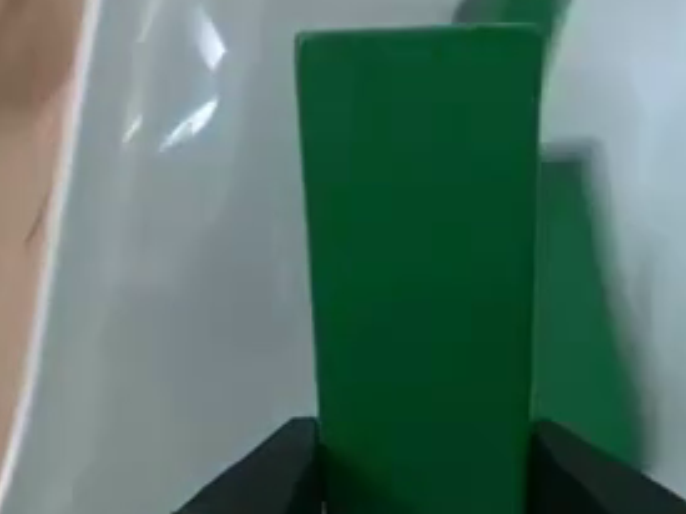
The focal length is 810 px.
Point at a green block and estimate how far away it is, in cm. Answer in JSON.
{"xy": [415, 288], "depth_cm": 8.8}
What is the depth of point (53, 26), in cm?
16.1
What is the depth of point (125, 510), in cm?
16.3
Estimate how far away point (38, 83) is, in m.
0.160
